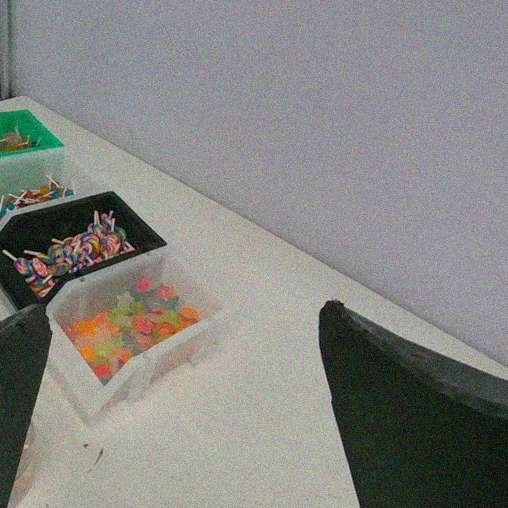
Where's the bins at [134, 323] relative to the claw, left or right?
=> Left
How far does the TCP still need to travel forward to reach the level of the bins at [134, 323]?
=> 0.196 m
